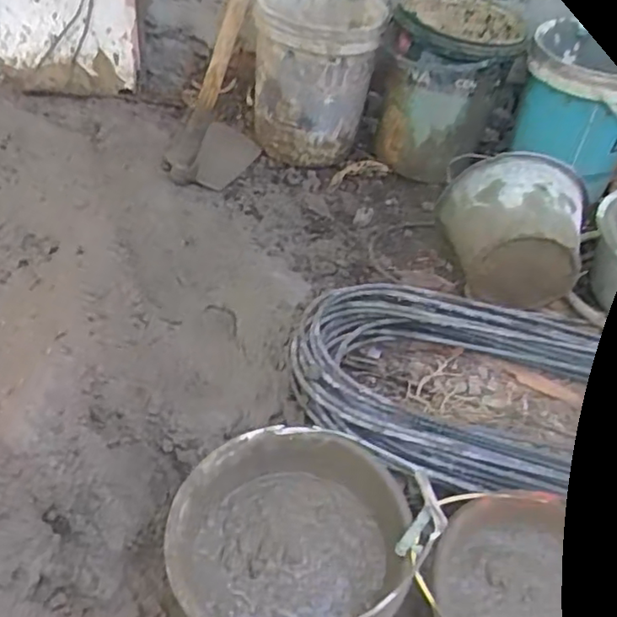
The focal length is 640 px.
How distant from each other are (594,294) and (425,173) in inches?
19.62

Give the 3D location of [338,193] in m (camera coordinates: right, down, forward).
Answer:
(0.074, -0.286, 1.601)

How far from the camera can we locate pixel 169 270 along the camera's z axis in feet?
4.44

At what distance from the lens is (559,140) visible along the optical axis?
145.5 centimetres

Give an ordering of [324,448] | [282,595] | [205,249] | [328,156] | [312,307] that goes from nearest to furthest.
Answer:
[282,595] < [324,448] < [312,307] < [205,249] < [328,156]

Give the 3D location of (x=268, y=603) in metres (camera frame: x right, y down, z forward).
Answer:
(-0.049, 0.364, 0.794)

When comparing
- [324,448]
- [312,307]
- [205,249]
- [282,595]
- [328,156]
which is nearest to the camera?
[282,595]

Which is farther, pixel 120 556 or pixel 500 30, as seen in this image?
pixel 500 30

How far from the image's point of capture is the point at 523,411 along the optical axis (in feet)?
3.82

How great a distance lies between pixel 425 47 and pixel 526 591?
3.435ft

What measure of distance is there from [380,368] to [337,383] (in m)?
0.18

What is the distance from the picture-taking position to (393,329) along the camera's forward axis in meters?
1.22

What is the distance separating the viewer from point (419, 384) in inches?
46.77

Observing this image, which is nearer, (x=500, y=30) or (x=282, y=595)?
(x=282, y=595)

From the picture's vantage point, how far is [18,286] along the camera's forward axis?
118.7cm

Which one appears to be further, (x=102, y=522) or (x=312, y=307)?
(x=312, y=307)

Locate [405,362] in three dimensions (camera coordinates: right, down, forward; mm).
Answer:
(184, 103, 1216)

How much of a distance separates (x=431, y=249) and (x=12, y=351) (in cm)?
88.8

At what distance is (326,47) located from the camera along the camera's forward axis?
137.4cm

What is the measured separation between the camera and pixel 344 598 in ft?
2.64

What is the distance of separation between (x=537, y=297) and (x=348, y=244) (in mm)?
436

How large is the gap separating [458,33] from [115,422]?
115.9cm

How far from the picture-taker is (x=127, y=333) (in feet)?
3.58
